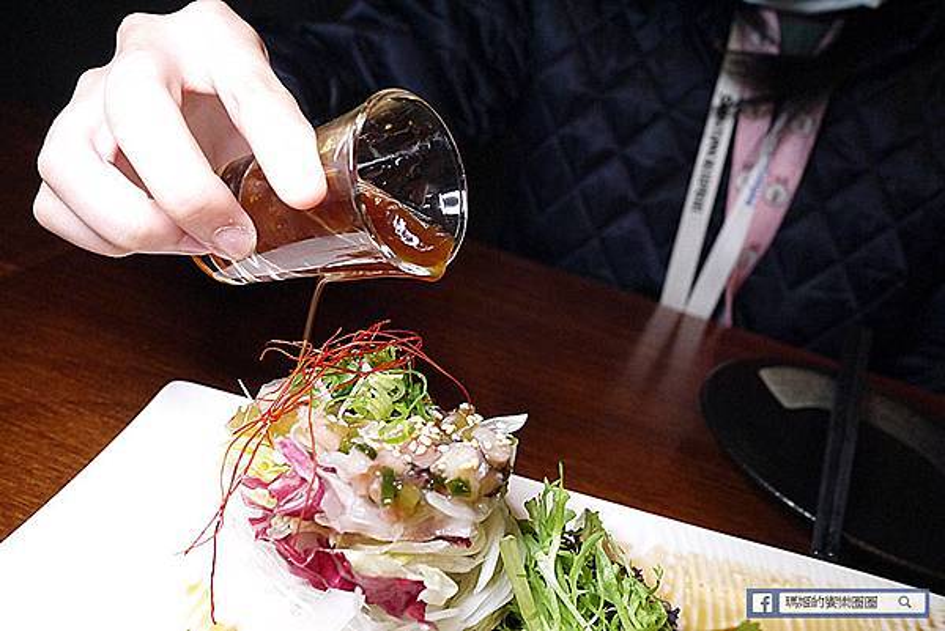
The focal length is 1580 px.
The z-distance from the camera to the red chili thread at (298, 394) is 44 cm.
